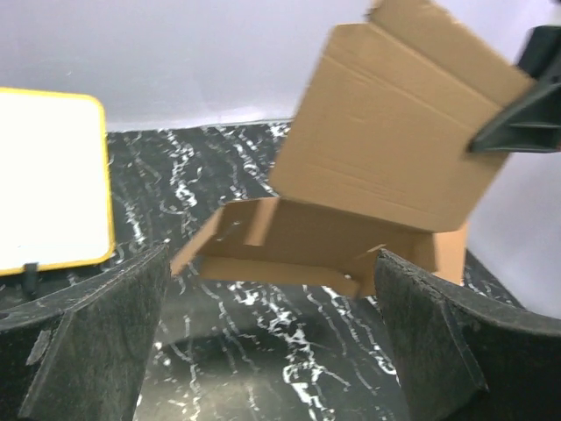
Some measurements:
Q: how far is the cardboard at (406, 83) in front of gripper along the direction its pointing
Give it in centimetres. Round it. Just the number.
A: 15
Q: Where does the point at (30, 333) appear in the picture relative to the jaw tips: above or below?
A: below
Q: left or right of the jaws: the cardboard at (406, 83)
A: right
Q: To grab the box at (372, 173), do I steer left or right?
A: right
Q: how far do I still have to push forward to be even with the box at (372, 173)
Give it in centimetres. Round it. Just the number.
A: 12
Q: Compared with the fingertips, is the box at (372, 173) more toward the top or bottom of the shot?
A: top
